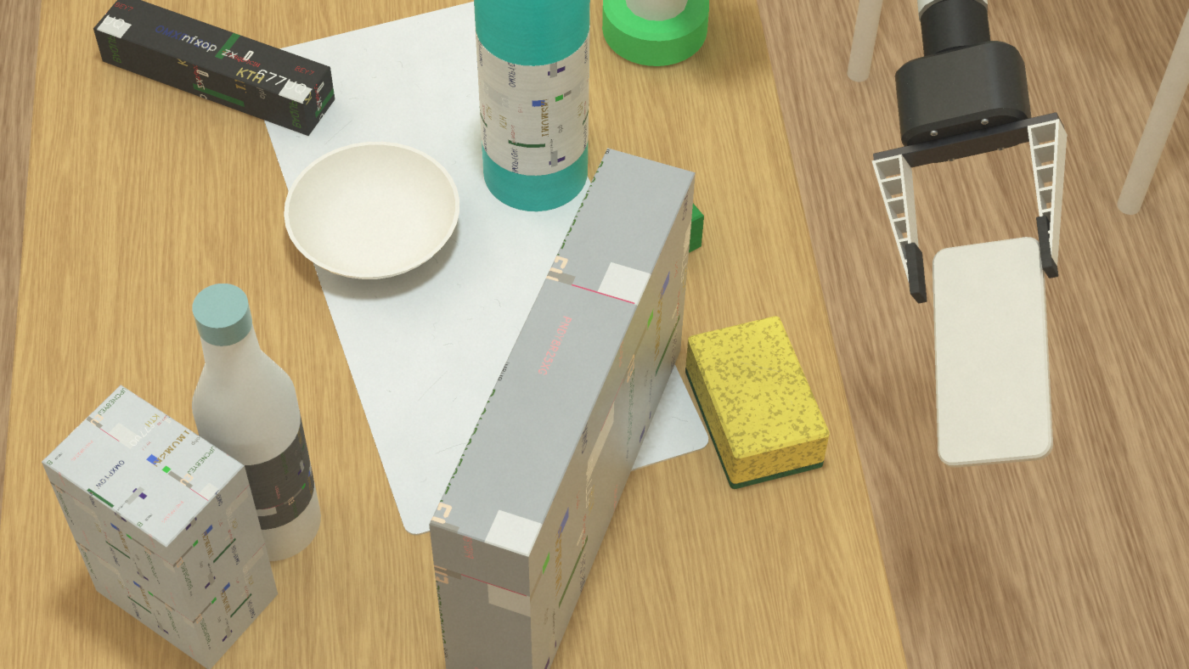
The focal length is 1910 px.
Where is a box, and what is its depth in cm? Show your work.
Position in the image: (216, 64)
Opposite edges: (98, 23), (329, 105)
Size in pixels = √((329 − 98)² + (105 − 23)²) = 245 px
Real size ≈ 18.4 cm
Distance from the camera = focal length × real size ÷ size in pixels = 1910 × 18.4 ÷ 245 = 143.4 cm
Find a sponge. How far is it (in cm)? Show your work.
Position in the image: (756, 402)
Opposite edges: (728, 327), (785, 475)
Size in pixels = √((785 − 728)² + (475 − 327)²) = 159 px
Real size ≈ 10.6 cm
Distance from the camera = focal length × real size ÷ size in pixels = 1910 × 10.6 ÷ 159 = 127.3 cm
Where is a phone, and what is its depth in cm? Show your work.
Position in the image: (991, 354)
Opposite edges: (985, 243), (996, 463)
Size in pixels = √((996 − 985)² + (463 − 243)²) = 220 px
Real size ≈ 14.7 cm
Distance from the camera = focal length × real size ÷ size in pixels = 1910 × 14.7 ÷ 220 = 127.6 cm
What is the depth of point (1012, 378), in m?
1.197
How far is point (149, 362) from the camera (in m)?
1.290
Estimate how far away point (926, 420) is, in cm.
214.3
